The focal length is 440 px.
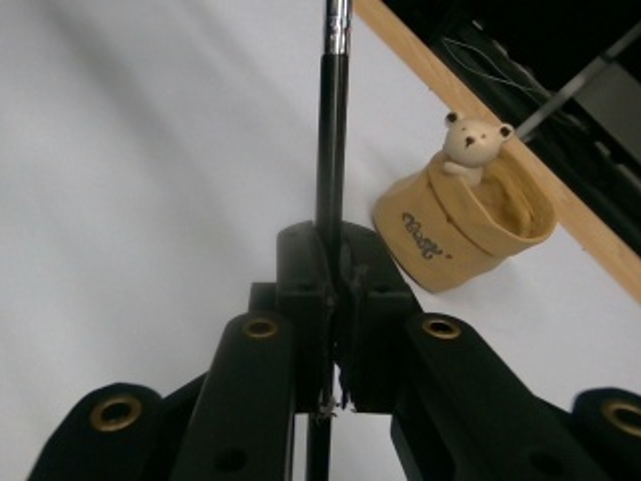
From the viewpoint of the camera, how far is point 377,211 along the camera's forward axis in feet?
0.991

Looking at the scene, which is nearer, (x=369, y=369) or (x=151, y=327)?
(x=369, y=369)

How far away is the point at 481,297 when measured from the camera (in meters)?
0.321

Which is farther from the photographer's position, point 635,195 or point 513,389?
point 635,195

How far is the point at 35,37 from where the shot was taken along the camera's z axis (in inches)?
10.49

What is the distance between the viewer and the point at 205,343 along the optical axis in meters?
0.218

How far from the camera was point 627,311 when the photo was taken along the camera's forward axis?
1.258 ft

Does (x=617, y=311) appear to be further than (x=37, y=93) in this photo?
Yes

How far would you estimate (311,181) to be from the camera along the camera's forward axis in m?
0.306

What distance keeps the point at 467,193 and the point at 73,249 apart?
8.30 inches

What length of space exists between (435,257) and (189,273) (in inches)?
5.80

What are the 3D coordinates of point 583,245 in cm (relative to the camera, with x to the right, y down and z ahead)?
(25.4, 0.5, 44.5)

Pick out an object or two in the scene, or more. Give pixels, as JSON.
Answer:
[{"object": "thin black pen", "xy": [333, 129]}]

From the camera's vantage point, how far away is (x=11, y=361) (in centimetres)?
17.8

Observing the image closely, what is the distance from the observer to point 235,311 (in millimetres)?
234

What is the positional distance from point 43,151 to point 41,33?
3.89 inches

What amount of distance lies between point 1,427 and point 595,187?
6.604ft

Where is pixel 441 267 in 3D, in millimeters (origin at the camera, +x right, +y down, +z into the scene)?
(74, 17, 276)
